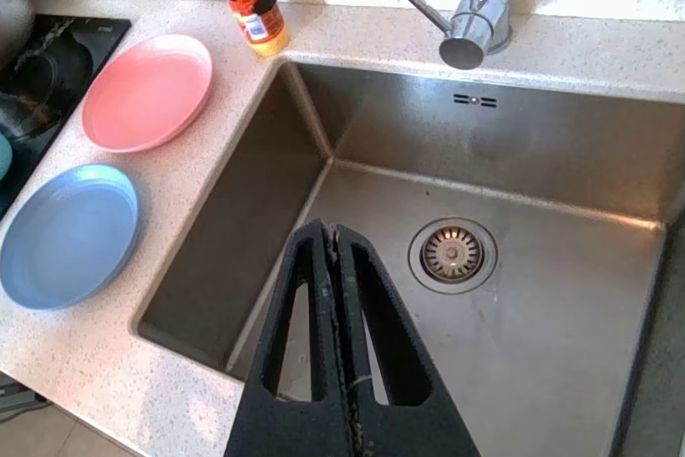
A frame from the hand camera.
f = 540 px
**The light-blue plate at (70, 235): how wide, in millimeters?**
197 mm

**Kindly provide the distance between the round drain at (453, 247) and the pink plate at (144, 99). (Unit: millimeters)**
466 mm

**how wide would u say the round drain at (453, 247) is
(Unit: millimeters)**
111 mm

